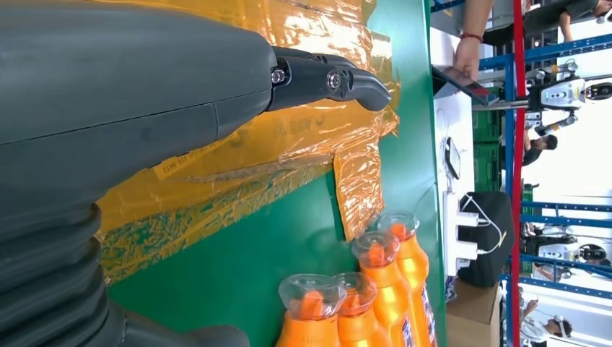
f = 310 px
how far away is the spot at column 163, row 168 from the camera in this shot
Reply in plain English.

About 0.211 m.

